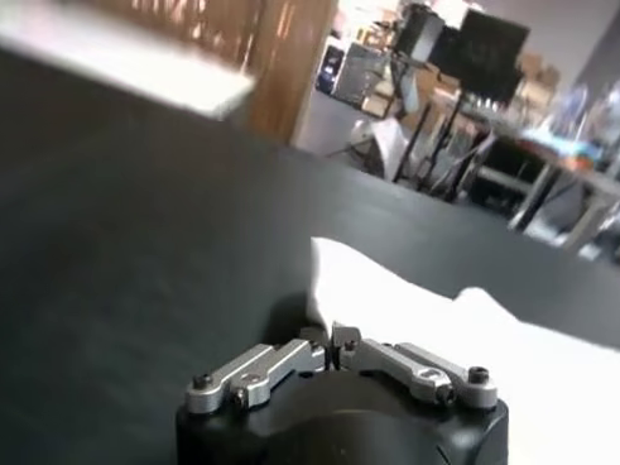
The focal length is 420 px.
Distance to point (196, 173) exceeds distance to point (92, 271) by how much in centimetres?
16.2
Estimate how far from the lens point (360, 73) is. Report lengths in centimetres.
592.7
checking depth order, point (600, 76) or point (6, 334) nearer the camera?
point (6, 334)
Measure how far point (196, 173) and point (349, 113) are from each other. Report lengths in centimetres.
530.0
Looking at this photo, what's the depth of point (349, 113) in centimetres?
544.7
